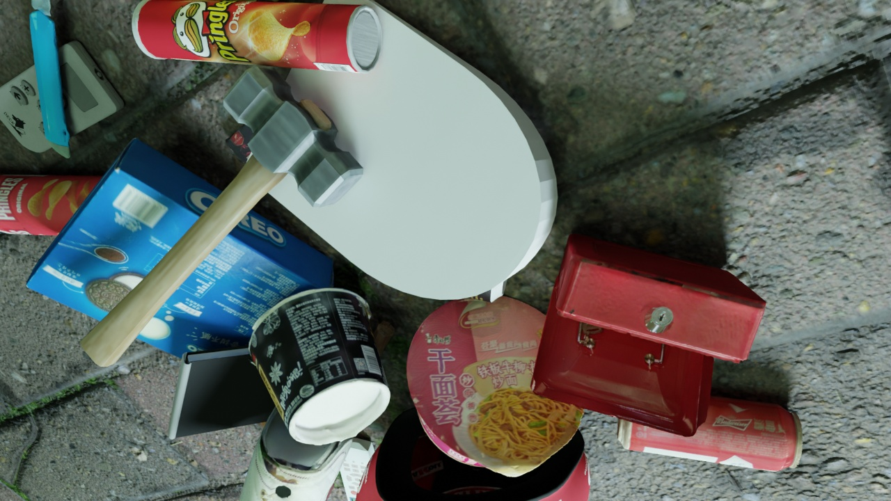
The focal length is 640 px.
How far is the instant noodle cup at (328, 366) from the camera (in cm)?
65.5
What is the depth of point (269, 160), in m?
0.536
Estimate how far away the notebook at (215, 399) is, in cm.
76.1
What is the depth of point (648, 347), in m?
0.480
